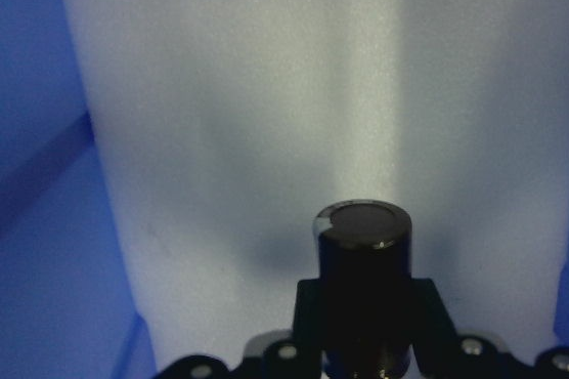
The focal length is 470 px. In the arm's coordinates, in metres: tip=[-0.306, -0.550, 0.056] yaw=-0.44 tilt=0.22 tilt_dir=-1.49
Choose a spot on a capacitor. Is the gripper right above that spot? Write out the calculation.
Capacitor: pixel (362, 261)
Going straight down, the gripper lands at: (365, 308)
Gap right in the image ≈ -0.004 m
Gap up in the image ≈ 0.027 m
Image right, in the arm's axes = (cos(yaw), sin(yaw)) = (cos(-0.44), sin(-0.44)) = (0.905, -0.426)
Image up, in the arm's axes = (-sin(yaw), cos(yaw)) = (0.426, 0.905)
Move = gap right × image right + gap up × image up = -0.004 × (0.905, -0.426) + 0.027 × (0.426, 0.905) = (0.008, 0.026) m
Goal = tip + move = (-0.306, -0.550) + (0.008, 0.026) = (-0.298, -0.524) m
Distance to move = √(0.008² + 0.026²) = 0.027 m
Lined up (within 0.02 m)? 0.027 ≥ 0.02, so no
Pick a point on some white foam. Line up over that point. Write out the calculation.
White foam: pixel (308, 60)
Going straight down, the gripper lands at: (365, 308)
Gap right in the image ≈ -0.014 m
Gap up in the image ≈ 0.077 m
Image right, in the arm's axes = (cos(yaw), sin(yaw)) = (cos(-0.44), sin(-0.44)) = (0.905, -0.426)
Image up, in the arm's axes = (-sin(yaw), cos(yaw)) = (0.426, 0.905)
Move = gap right × image right + gap up × image up = -0.014 × (0.905, -0.426) + 0.077 × (0.426, 0.905) = (0.020, 0.076) m
Goal = tip + move = (-0.306, -0.550) + (0.020, 0.076) = (-0.286, -0.474) m
Distance to move = √(0.020² + 0.076²) = 0.079 m
Lined up to begin with (within 0.02 m)? 0.079 ≥ 0.02, so no
